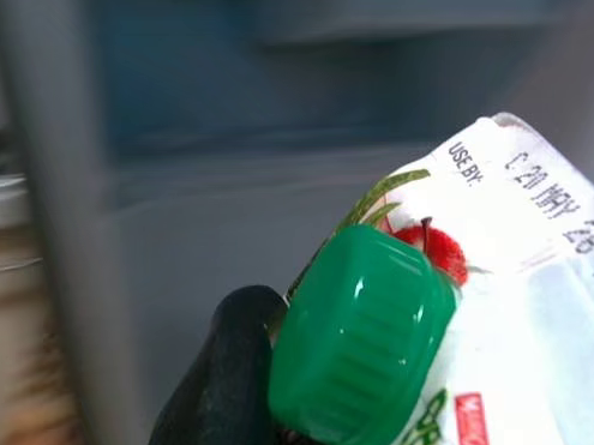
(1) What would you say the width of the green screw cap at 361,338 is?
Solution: 2.0 centimetres
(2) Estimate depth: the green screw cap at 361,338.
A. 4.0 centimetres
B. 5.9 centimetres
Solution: B.
